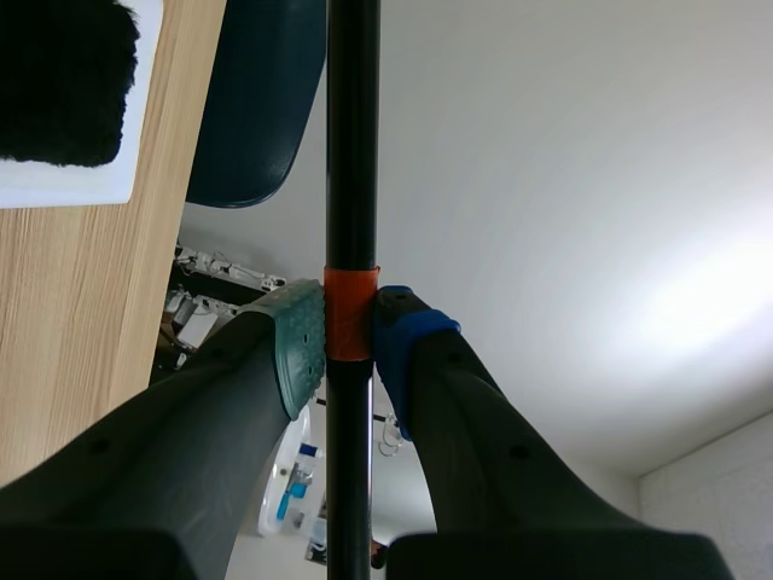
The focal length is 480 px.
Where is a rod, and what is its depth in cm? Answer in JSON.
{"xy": [352, 158], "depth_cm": 11.2}
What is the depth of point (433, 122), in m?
1.25
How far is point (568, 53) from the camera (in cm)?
108.0
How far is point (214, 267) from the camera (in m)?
1.81
